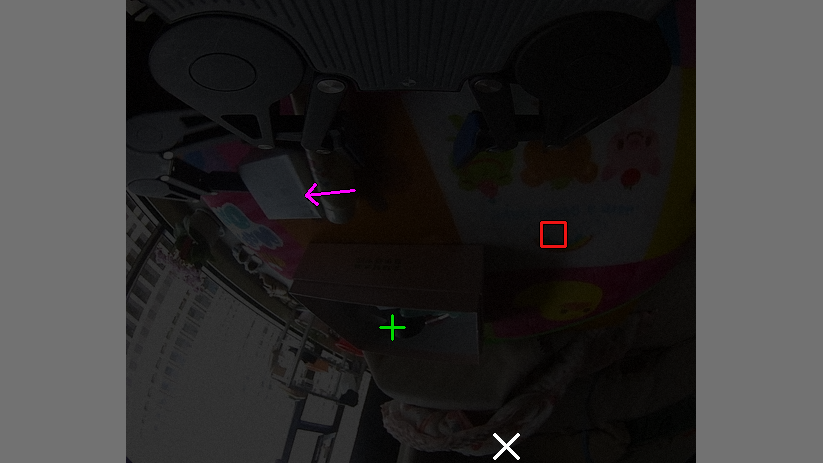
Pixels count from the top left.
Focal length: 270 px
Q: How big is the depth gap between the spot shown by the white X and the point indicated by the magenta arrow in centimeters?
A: 19.2
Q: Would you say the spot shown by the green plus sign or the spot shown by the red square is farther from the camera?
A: spot shown by the green plus sign
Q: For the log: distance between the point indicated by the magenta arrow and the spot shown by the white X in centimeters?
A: 59.8
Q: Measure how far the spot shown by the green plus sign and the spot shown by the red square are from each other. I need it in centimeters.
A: 23.4
